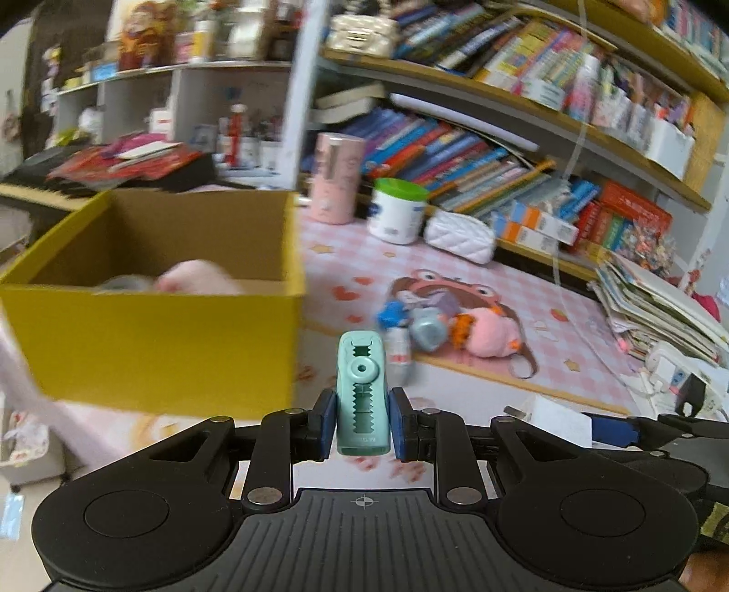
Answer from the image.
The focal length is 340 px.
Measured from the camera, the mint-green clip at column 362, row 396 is 150 millimeters away.
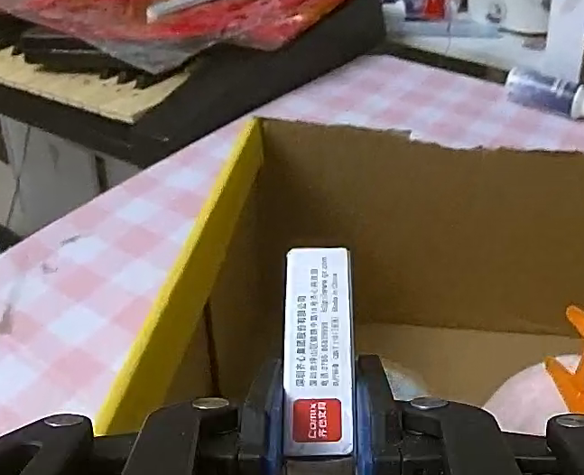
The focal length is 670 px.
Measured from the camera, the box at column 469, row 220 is 320 millimeters away.
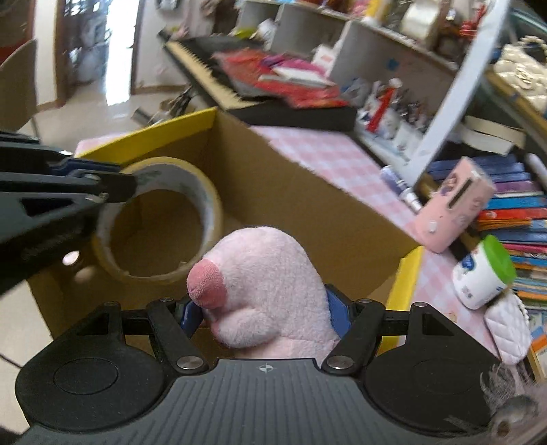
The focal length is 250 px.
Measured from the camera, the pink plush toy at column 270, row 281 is 109 millimeters away.
